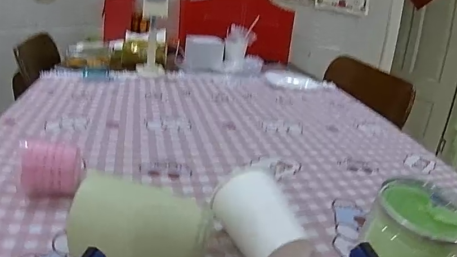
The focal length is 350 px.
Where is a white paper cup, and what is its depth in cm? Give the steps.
Position in the image: (260, 222)
Edge pixels: (234, 243), (290, 205)
Size in the image = sqrt((290 - 234)^2 + (243 - 205)^2) = 68 px
Real size: about 6.0 cm
Depth = focal length * real size / size in the image = 350 * 6.0 / 68 = 30.9 cm
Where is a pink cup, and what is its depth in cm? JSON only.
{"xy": [49, 169], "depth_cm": 33.7}
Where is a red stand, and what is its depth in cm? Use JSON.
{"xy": [267, 31], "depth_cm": 120.7}
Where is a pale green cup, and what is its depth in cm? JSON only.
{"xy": [137, 234], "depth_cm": 24.5}
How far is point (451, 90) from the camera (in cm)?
200.1
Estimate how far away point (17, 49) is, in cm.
76.4
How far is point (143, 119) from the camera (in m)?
0.606
